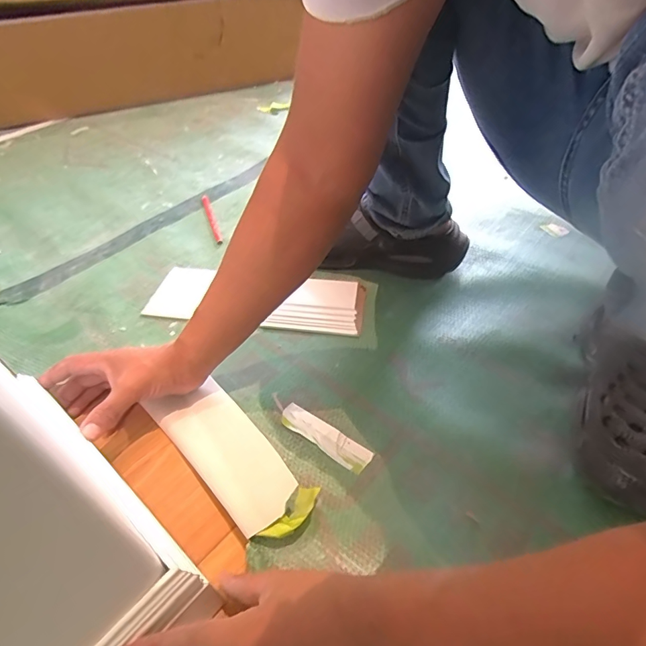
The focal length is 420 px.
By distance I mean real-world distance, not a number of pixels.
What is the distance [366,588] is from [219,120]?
1.15 meters

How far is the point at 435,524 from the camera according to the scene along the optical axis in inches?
15.44

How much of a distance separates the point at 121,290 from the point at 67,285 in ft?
0.29

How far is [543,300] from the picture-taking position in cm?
59.9

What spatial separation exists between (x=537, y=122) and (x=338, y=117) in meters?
0.22

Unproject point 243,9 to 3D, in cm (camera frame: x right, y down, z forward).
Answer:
(-22.6, -88.8, 121.9)

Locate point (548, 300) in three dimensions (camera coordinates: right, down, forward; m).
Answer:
(0.312, -0.031, 0.598)

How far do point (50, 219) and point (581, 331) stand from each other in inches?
34.57

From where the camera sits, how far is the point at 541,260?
2.197 ft

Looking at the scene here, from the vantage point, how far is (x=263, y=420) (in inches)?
18.72

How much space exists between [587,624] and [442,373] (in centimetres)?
31.9

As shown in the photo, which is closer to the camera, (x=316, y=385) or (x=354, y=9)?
(x=354, y=9)

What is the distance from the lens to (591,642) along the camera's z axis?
20.7cm

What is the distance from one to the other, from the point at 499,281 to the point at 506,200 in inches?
12.69

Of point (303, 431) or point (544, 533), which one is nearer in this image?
point (544, 533)

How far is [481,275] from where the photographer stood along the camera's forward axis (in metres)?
0.65

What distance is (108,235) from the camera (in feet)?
2.42

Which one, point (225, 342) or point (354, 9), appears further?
point (225, 342)

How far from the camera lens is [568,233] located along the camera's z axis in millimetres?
719

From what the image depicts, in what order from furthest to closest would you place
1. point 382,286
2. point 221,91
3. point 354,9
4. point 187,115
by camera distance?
point 221,91 → point 187,115 → point 382,286 → point 354,9

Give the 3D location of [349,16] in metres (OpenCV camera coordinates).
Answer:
(0.016, -0.190, 0.268)

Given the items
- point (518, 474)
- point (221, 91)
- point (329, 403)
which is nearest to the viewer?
point (518, 474)

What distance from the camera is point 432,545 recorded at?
14.85 inches
